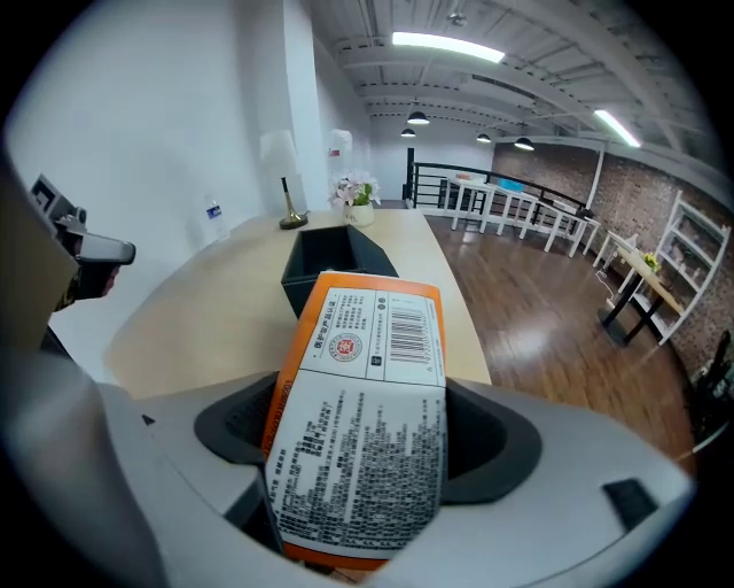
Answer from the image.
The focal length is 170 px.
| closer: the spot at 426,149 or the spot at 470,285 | The spot at 470,285. |
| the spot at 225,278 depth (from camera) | 434 mm. |
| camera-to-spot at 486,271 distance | 1744 mm. |
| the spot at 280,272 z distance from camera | 435 mm. |
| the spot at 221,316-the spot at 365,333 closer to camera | The spot at 365,333. |
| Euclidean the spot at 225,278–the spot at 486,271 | 2222 mm. |
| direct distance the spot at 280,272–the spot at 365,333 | 421 mm. |
